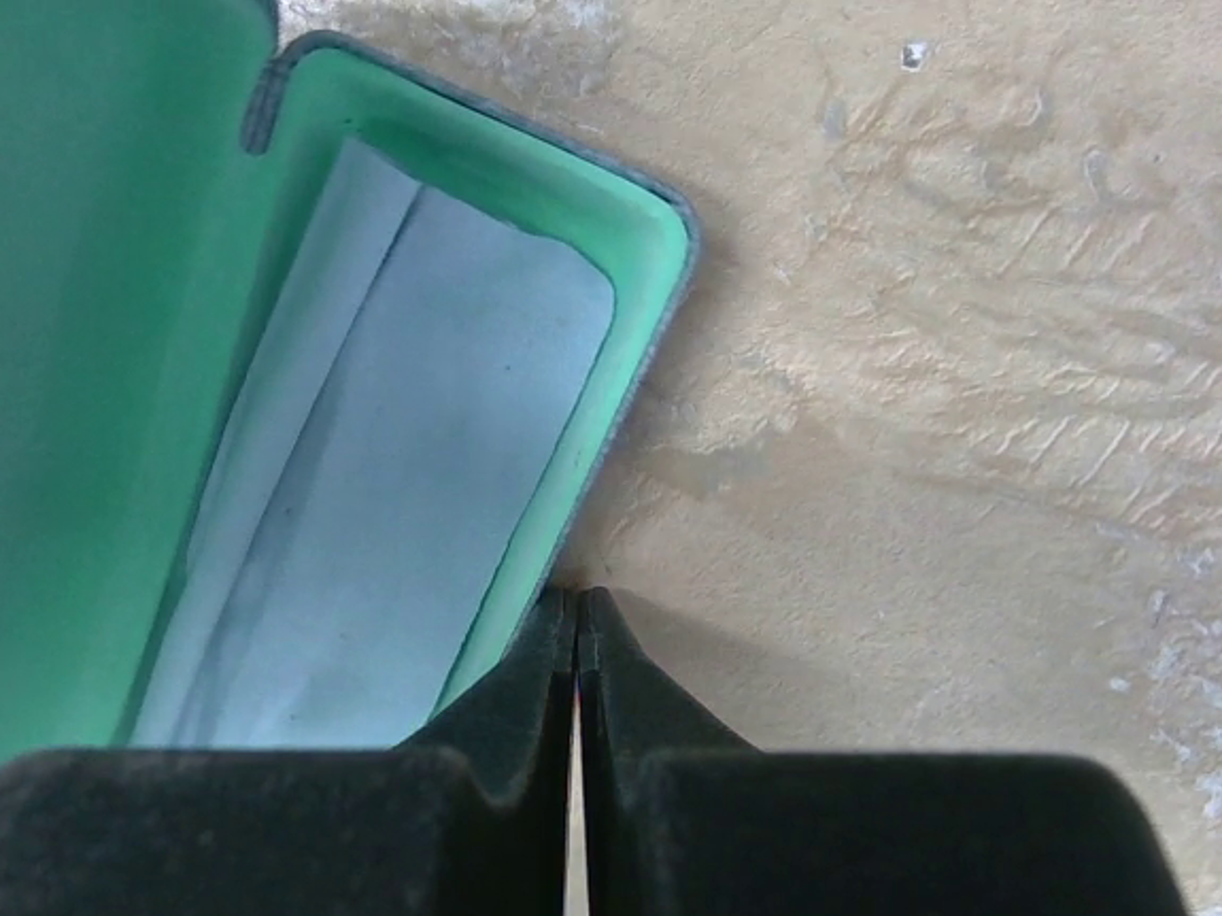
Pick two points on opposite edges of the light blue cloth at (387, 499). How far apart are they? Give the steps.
True size ≈ 5.2 cm
Opposite edges: (226, 433), (505, 548)
Size in the image = √((505 - 226)² + (548 - 433)²) = 302 px
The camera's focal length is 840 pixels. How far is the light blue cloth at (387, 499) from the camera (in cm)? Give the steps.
Depth = focal length × true size / size in the image = 840 × 5.2 / 302 = 14.5 cm
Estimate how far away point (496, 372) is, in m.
0.140
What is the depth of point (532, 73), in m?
0.130
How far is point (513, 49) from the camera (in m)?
0.129
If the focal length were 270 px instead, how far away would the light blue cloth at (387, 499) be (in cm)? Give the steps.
Depth = focal length × true size / size in the image = 270 × 5.2 / 302 = 4.6 cm
